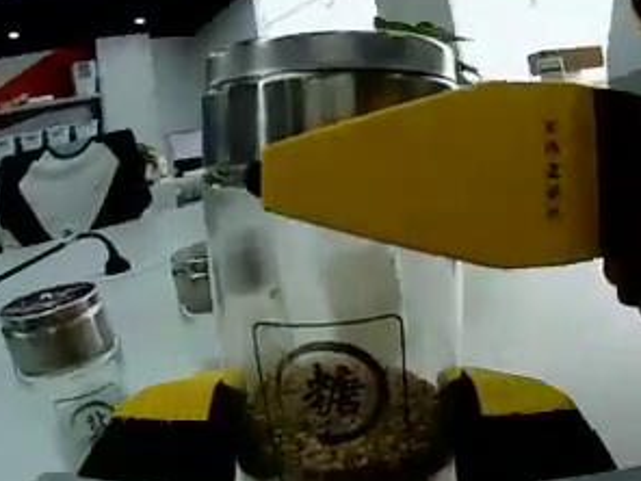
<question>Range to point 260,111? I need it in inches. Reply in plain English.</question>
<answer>It's 2.9 in away.</answer>
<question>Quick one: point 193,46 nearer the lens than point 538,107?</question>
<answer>no</answer>
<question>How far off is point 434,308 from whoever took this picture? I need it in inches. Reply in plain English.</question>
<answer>Roughly 3.4 in.</answer>
